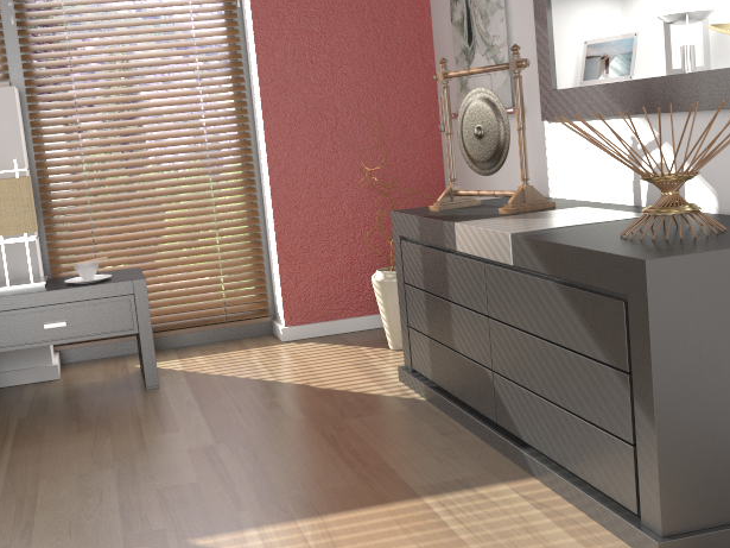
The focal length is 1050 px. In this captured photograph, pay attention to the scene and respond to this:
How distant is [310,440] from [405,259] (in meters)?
0.75

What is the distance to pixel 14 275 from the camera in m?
4.22

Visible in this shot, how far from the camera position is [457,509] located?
2.49m

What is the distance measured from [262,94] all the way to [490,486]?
2.40 m

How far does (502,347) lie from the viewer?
2.80 m

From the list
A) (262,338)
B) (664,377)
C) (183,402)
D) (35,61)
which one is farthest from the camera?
(262,338)

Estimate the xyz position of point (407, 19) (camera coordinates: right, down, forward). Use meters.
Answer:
(0.19, -1.11, 4.63)

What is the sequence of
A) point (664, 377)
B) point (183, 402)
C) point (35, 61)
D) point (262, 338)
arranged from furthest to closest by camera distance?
point (262, 338), point (35, 61), point (183, 402), point (664, 377)

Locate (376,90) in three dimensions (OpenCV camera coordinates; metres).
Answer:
(0.05, -0.80, 4.63)

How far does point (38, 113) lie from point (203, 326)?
1.17m

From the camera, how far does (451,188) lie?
3.52 meters

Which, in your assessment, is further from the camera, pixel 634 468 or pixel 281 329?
pixel 281 329

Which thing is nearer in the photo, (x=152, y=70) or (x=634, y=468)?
(x=634, y=468)

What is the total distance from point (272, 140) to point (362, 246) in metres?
0.62

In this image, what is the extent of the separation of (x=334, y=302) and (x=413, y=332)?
1153 millimetres

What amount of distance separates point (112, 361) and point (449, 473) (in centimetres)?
224

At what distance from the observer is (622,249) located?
2.21 m

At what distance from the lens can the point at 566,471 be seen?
2.54m

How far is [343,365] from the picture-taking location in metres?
4.07

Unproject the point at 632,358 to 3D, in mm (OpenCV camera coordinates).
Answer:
(534, 169, 2133)

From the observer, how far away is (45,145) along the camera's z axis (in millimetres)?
4469

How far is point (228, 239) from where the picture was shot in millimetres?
4716

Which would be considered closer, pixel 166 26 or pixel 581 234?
pixel 581 234
